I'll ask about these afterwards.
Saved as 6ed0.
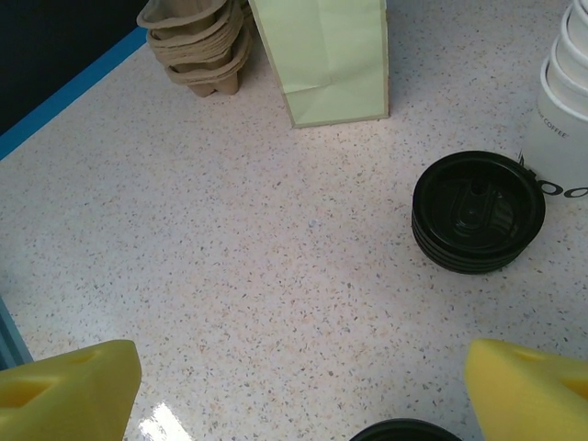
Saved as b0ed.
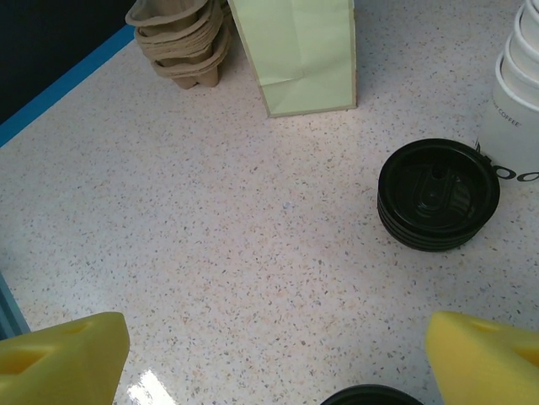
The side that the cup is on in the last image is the right.
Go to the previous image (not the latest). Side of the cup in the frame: right.
